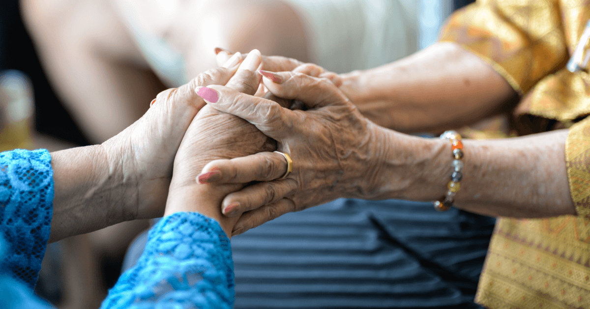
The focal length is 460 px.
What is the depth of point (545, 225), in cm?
40.8
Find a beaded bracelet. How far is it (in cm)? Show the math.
Pixel: (456, 172)
Edge pixels: (445, 211), (456, 131)
Apparent size = √((456 - 445)² + (211 - 131)²) = 81 px
Physical size ≈ 6.6 cm
Distance = focal length × physical size / apparent size = 460 × 6.6 / 81 = 37.5 cm
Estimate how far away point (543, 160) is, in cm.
37.2
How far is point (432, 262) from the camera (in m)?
0.457
